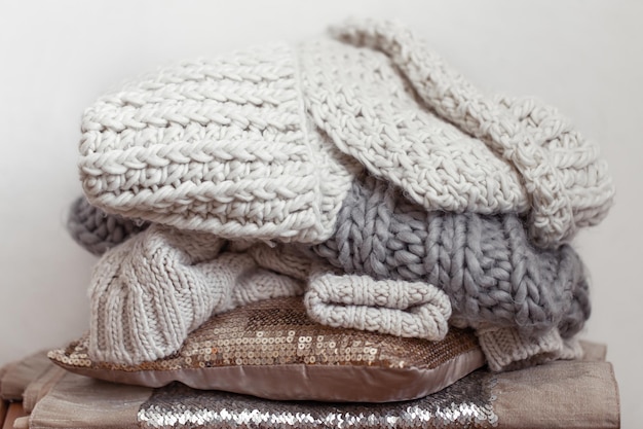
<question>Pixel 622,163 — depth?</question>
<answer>51.0 inches.</answer>
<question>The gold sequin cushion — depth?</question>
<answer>42.6 inches.</answer>
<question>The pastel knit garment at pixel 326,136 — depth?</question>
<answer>43.9 inches.</answer>
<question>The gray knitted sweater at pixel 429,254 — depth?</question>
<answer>42.3 inches.</answer>
